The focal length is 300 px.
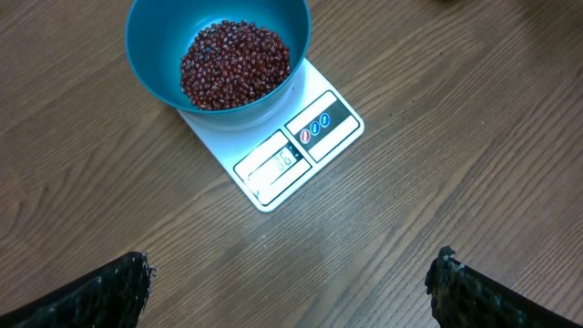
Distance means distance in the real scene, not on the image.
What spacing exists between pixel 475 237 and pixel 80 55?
529 millimetres

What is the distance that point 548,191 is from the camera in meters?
0.330

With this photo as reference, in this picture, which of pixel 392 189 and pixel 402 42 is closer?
pixel 392 189

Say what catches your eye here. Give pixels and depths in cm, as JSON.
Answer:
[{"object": "buttons", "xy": [317, 127], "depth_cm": 33.2}, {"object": "scale", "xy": [223, 137], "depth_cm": 32.5}, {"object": "blue bowl", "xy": [149, 50], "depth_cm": 28.9}, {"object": "display", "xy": [277, 164], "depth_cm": 32.3}]

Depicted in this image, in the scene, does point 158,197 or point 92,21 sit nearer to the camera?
point 158,197

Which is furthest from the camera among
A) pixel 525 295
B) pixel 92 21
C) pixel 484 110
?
pixel 92 21

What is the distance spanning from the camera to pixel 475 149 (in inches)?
13.47

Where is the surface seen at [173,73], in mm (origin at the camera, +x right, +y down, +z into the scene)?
(-129, -98, 316)

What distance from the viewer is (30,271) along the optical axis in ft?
1.053

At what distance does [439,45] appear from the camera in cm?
37.3

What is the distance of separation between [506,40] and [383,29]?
0.517ft

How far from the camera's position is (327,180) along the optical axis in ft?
1.105

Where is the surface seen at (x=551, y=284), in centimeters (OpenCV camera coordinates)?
(27.3, 12.6, 30.9)

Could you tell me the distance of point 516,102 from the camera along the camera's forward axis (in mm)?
354

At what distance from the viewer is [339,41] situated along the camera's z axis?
0.377 metres

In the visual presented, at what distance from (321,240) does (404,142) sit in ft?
0.492

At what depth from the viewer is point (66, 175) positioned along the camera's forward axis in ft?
1.129

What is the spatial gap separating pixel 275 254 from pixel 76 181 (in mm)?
248
